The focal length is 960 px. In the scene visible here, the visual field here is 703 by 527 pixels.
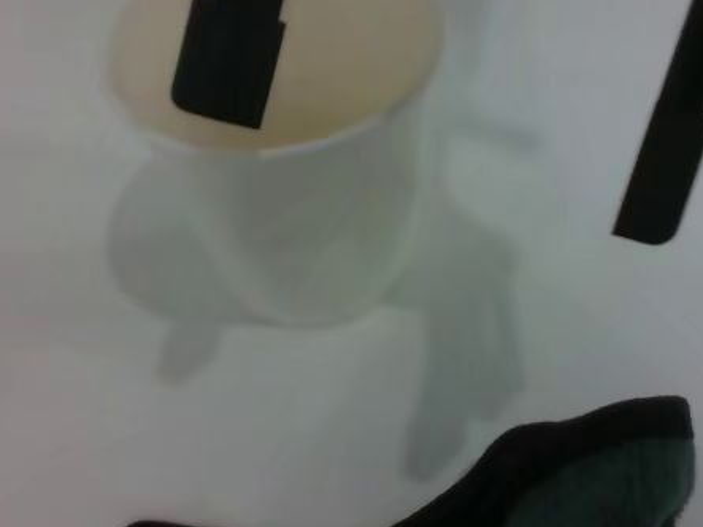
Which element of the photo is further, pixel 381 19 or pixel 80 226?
pixel 80 226

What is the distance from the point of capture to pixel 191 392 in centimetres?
24.3

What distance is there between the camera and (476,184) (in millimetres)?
274

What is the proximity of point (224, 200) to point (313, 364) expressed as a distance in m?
0.064

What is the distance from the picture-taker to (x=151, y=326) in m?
0.254

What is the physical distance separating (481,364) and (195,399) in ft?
0.236

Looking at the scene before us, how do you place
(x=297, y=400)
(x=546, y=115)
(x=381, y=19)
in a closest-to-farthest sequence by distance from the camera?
(x=381, y=19) → (x=297, y=400) → (x=546, y=115)

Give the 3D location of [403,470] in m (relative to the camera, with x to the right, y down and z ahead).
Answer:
(0.012, 0.049, 0.228)

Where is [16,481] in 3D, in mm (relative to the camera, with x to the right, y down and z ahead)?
(-80, 52, 232)

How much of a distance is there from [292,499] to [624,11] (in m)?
0.187

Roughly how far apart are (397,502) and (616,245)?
0.304ft

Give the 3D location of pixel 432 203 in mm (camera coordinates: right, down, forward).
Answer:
(23, -17, 271)

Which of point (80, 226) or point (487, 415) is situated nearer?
point (487, 415)

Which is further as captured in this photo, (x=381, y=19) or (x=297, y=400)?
(x=297, y=400)

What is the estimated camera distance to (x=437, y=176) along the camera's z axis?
27.6cm

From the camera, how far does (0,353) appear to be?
252mm

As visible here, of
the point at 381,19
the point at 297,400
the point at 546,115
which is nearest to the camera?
the point at 381,19

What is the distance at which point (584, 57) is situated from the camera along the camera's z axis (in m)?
0.299

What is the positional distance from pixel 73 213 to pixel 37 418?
6.4 centimetres

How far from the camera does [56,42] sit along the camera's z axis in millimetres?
317

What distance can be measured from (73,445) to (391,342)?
0.082 m

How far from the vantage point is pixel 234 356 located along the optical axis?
248 millimetres

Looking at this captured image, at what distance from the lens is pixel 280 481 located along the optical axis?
0.228 m
